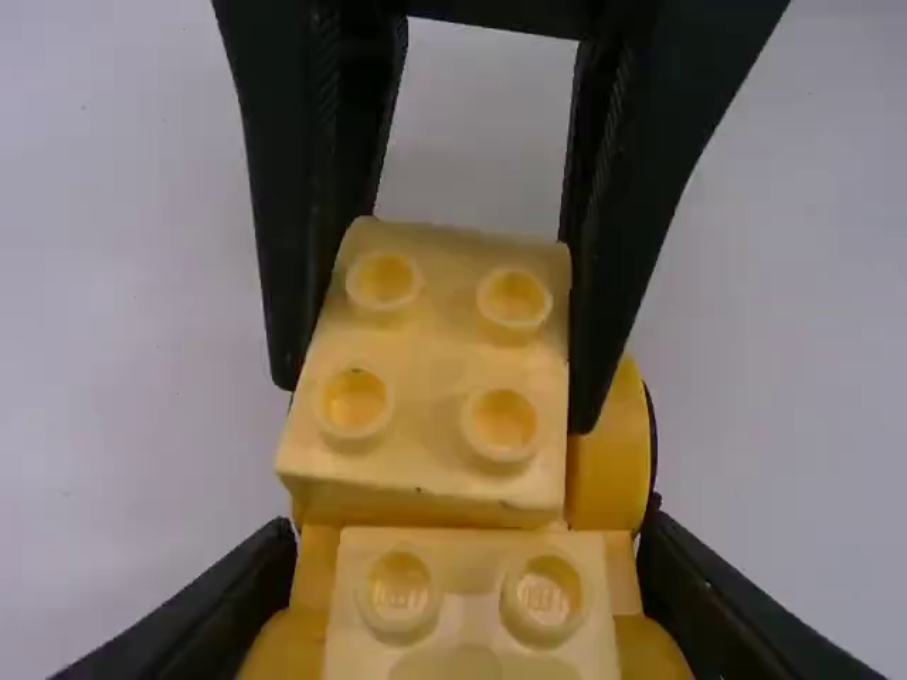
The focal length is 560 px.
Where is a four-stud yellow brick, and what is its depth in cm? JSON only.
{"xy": [431, 371], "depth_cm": 6.7}
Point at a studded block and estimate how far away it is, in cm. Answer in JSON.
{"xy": [475, 605], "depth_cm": 5.9}
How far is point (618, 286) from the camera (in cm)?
6.6
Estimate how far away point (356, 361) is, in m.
0.067
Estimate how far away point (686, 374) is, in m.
0.128
